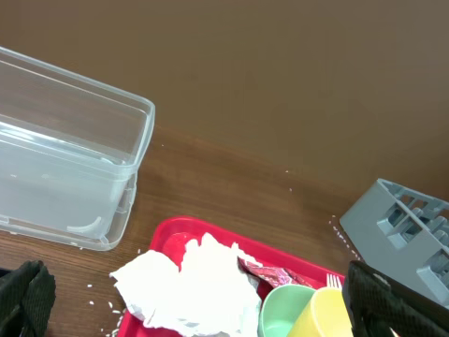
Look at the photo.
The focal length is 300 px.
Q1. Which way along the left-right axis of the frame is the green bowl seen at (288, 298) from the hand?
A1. right

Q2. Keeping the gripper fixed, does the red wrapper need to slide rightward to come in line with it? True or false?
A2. false

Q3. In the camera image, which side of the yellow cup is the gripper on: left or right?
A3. left

